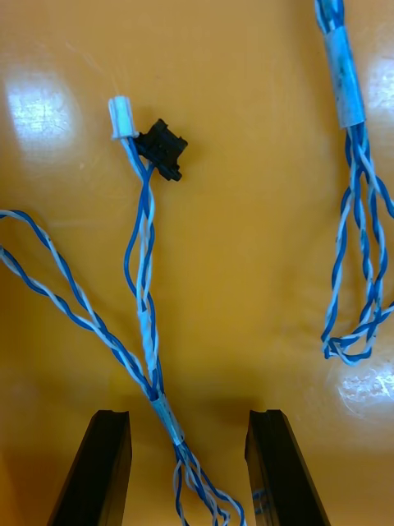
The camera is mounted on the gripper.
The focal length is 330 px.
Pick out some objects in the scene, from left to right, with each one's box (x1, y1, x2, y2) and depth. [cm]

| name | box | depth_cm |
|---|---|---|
| blue white twisted cable | [0, 135, 246, 526] | 10.6 |
| white plastic connector | [108, 95, 139, 140] | 7.0 |
| black plastic connector | [134, 119, 188, 181] | 7.5 |
| white plastic connector | [151, 394, 185, 445] | 9.7 |
| blue white twisted cable | [315, 0, 394, 366] | 6.4 |
| white plastic connector | [324, 26, 366, 129] | 6.8 |

